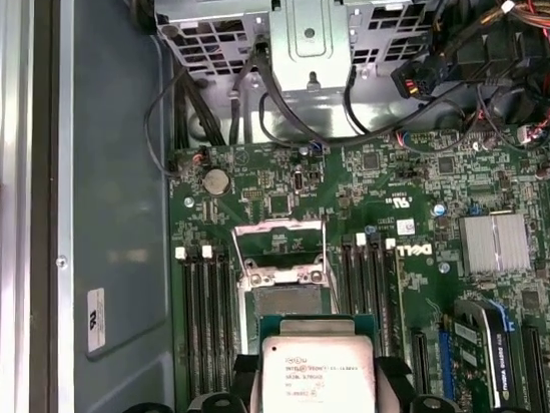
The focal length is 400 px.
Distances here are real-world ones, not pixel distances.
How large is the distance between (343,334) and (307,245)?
16.3 cm

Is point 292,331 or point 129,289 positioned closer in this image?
point 292,331

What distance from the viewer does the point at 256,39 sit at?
0.276 meters

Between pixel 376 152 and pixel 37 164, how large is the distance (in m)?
0.232

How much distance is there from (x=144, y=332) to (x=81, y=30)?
0.606 ft

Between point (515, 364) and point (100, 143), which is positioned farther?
point (515, 364)

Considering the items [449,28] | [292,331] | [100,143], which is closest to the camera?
[292,331]

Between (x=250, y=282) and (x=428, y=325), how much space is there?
13.8cm

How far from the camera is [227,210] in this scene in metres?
0.317

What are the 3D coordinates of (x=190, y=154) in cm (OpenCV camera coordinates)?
(-6.9, -4.2, 32.4)

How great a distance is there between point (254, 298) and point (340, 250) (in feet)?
0.247

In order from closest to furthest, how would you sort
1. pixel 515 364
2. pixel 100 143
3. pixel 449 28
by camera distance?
1. pixel 100 143
2. pixel 449 28
3. pixel 515 364

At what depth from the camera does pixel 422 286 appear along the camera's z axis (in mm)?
300

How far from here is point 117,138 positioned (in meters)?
0.241

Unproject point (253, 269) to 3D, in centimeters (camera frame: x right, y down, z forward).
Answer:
(-1.6, 4.8, 30.5)

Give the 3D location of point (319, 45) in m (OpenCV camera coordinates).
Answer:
(0.027, -0.098, 0.239)

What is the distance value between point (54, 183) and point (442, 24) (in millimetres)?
237

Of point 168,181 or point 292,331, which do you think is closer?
point 292,331

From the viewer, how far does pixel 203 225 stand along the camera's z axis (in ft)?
1.042

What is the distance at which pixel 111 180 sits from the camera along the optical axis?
229 millimetres

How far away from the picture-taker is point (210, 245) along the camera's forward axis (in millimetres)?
314

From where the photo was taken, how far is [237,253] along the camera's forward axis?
0.309m

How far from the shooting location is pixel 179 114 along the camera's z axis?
34.2 cm
